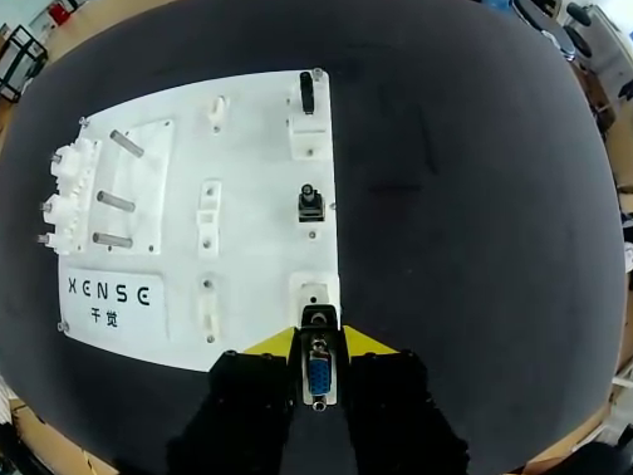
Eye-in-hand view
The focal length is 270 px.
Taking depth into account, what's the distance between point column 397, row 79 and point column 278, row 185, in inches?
6.1 in
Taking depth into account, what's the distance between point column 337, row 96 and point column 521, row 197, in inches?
7.9 in
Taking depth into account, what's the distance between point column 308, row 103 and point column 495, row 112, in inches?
7.9 in
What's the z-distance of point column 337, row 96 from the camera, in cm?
21.1 cm
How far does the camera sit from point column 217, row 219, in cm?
18.9 cm
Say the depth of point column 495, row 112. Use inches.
8.2 in
